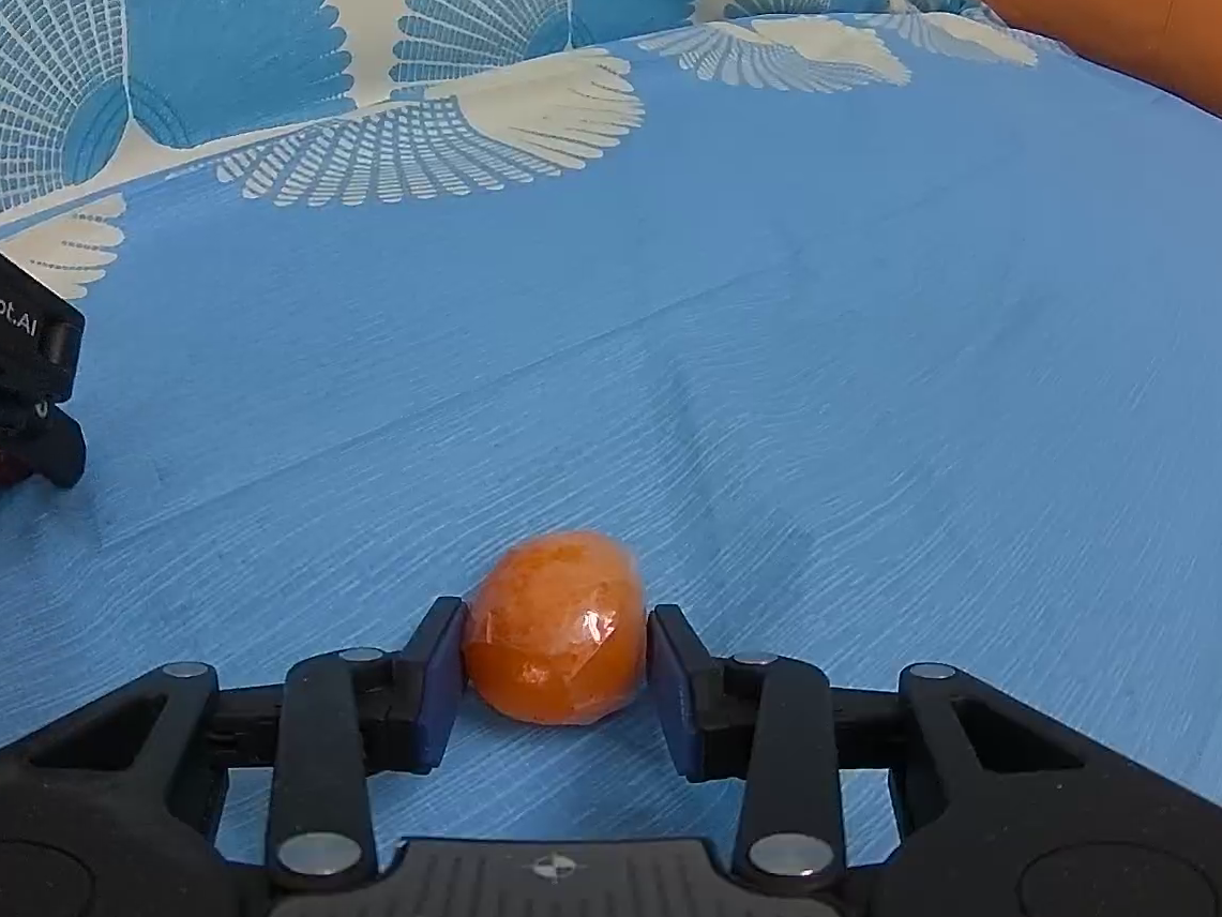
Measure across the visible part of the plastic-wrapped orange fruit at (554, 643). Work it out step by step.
True size ~ 3.4 cm
Edges: (554, 532), (554, 725)
Apparent size = 725 - 532 = 193 px
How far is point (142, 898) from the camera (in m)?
0.047
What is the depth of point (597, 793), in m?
0.133
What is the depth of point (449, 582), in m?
0.173
